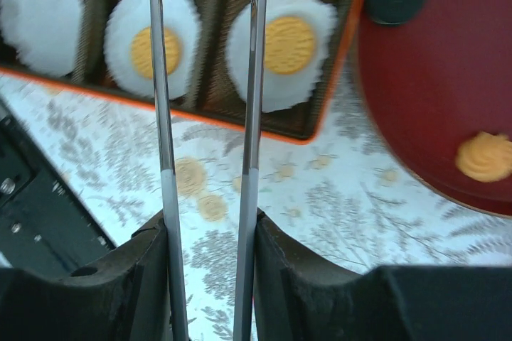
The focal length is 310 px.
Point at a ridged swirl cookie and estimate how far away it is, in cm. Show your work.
Pixel: (485, 156)
Edges: (484, 132), (484, 182)
Size in the image = 182 - 132 = 50 px
True size ≈ 4.2 cm
Distance = focal length * true size / size in the image = 310 * 4.2 / 50 = 26.0 cm
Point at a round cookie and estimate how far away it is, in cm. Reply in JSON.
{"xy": [141, 40], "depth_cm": 28.5}
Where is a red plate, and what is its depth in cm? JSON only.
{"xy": [434, 62], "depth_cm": 25.6}
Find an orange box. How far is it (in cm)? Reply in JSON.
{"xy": [290, 124], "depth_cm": 27.9}
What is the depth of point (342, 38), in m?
0.221
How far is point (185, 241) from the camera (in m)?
0.326
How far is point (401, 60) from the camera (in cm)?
26.0
